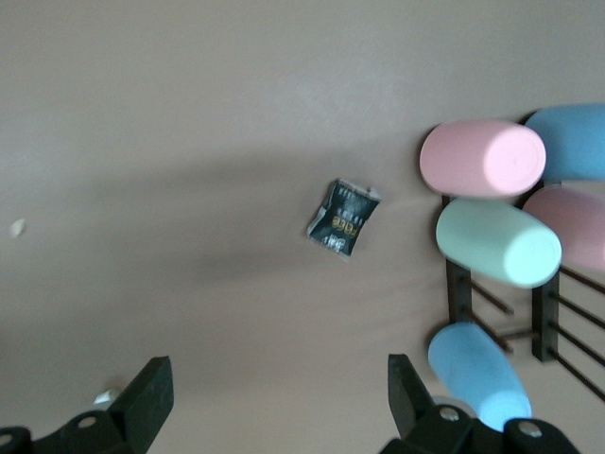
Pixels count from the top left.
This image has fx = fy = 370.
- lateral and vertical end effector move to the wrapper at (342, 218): right by 5.4 centimetres and up by 4.4 centimetres
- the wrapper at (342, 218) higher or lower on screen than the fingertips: higher
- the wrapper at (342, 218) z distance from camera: 39.7 centimetres
